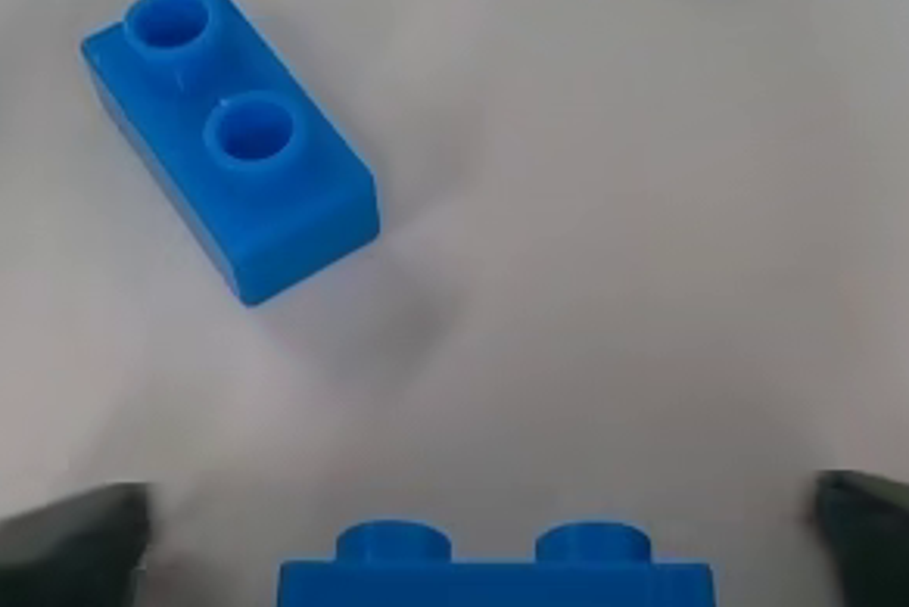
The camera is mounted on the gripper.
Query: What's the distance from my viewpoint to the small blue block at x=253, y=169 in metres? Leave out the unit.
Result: 0.114
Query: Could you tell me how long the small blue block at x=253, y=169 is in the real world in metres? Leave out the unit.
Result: 0.033
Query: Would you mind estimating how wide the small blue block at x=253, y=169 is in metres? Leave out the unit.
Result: 0.017
